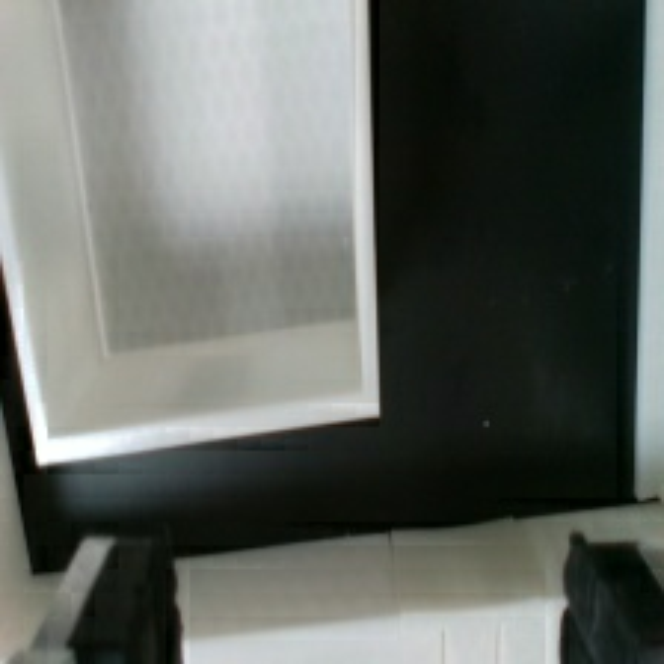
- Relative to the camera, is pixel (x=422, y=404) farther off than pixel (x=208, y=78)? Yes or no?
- yes
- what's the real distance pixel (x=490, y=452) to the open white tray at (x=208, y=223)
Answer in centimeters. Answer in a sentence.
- From pixel (x=490, y=452) to the open white tray at (x=208, y=223) it is 12.2 cm.
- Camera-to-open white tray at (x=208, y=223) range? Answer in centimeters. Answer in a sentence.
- The depth at the open white tray at (x=208, y=223) is 17.1 cm.
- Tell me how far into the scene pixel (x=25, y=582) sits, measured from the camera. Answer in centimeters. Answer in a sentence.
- From the lens, pixel (x=25, y=582) is about 19.5 cm away.
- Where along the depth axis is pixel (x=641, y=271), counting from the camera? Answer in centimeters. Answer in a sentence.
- The camera sees pixel (x=641, y=271) at a depth of 17.8 cm.
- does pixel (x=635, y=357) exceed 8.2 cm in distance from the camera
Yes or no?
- yes
